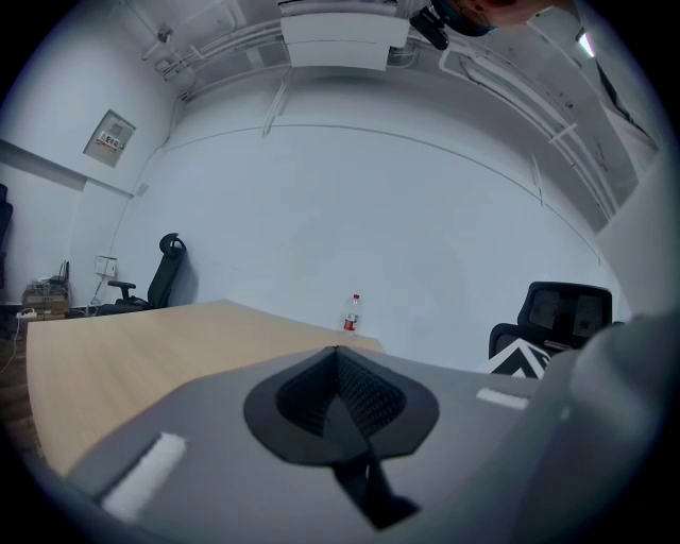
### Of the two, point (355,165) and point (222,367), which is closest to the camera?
point (222,367)

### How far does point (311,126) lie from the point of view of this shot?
100.5 cm

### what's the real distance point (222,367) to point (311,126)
155.1 cm

